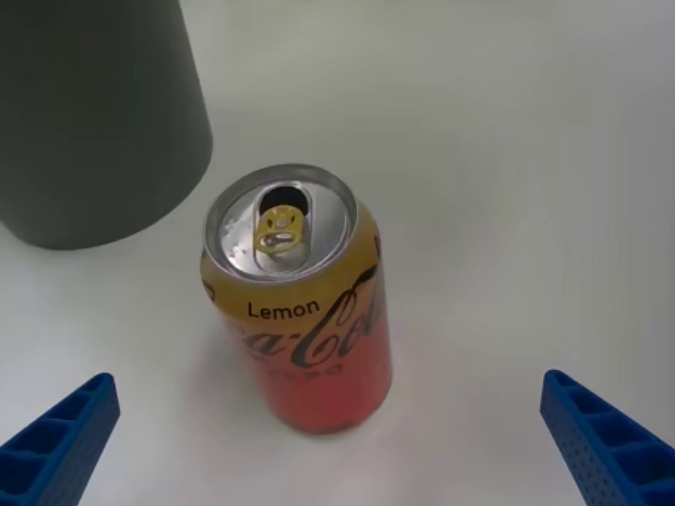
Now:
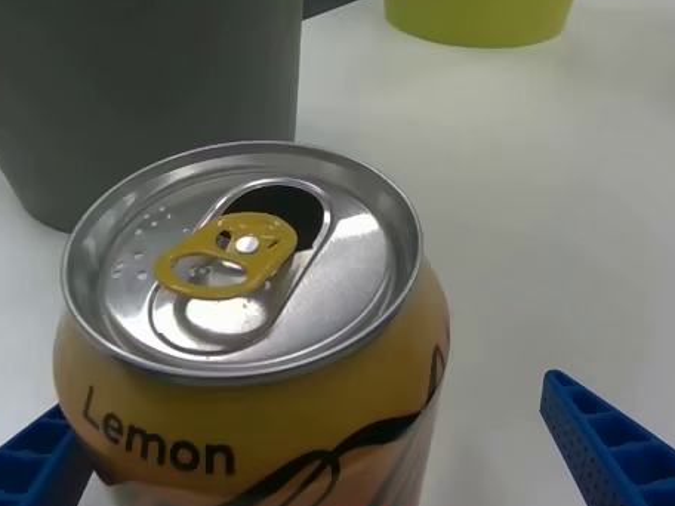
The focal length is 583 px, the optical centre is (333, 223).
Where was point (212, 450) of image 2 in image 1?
[309, 304]
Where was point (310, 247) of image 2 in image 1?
[307, 213]
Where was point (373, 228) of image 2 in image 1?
[330, 194]
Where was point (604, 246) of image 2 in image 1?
[447, 125]
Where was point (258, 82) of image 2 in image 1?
[178, 94]
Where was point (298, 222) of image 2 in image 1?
[297, 203]
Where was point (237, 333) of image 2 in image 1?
[299, 259]
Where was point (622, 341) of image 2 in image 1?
[472, 186]
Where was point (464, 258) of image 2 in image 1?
[360, 166]
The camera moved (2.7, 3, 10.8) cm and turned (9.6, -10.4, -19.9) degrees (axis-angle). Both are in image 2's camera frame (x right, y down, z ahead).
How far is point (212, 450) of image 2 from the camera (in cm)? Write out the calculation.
In image 1: (309, 304)
Lens distortion: small
Without the rotation = (309, 304) rotated by (-9.6, 10.4, 19.9) degrees = (370, 411)
Parallax in x = 370 - 212 = 158 px
Pixels from centre = 370 - 333 = 37 px
Depth = (focal length · move right - pixels from centre · move ahead) / parallax = (583 · 2.7 - 37 · 10.8) / 158 = (1574.1 - 399.6) / 158 = 1174.5 / 158 = 7.4 cm
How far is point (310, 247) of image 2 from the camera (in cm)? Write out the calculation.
In image 1: (307, 213)
Lens distortion: small
Without the rotation = (307, 213) rotated by (-9.6, 10.4, 19.9) degrees = (400, 320)
Parallax in x = 400 - 310 = 90 px
Pixels from centre = 400 - 333 = 67 px
Depth = (focal length · move right - pixels from centre · move ahead) / parallax = (583 · 2.7 - 67 · 10.8) / 90 = (1574.1 - 723.6) / 90 = 850.5 / 90 = 9.4 cm
